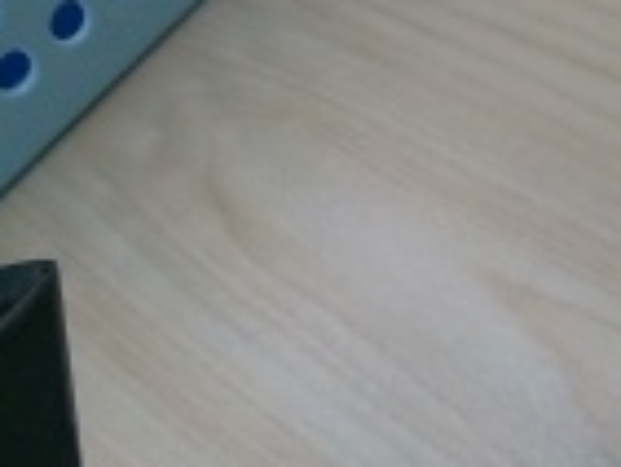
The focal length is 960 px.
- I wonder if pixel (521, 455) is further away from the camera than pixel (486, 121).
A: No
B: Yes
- A
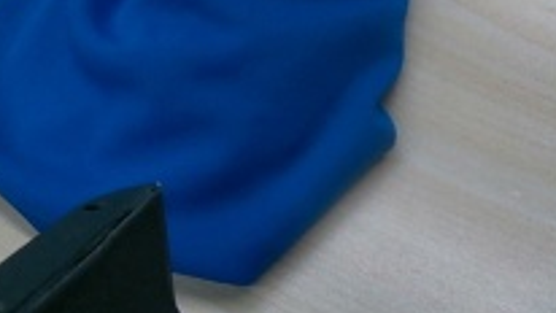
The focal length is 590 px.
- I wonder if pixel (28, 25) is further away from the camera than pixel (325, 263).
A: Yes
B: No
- A
